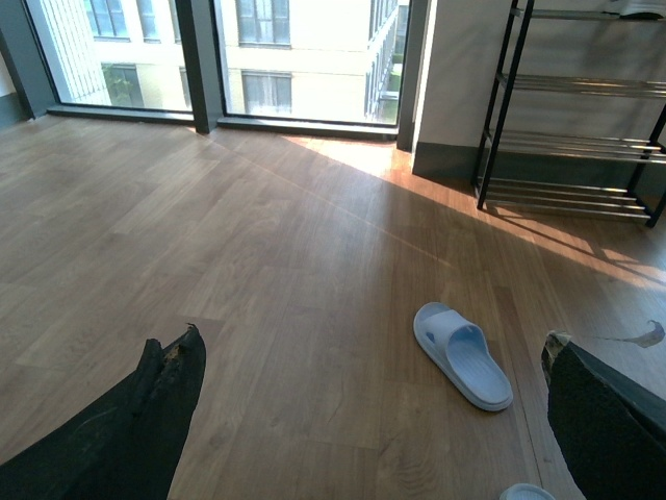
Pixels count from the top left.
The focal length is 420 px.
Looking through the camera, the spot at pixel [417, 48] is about 140 centimetres away.
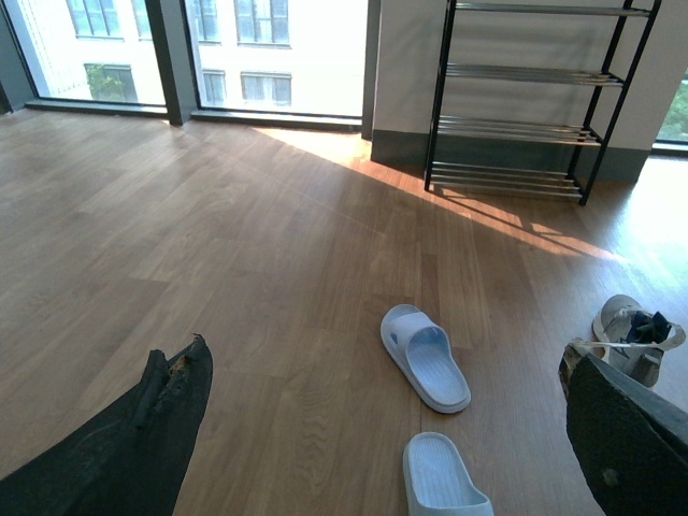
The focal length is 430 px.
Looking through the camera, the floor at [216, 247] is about 106 centimetres away.
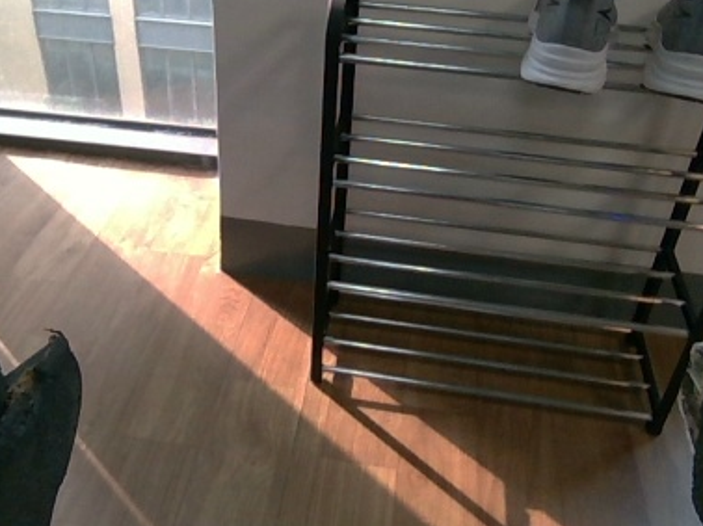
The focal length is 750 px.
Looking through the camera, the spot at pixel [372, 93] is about 102 centimetres away.
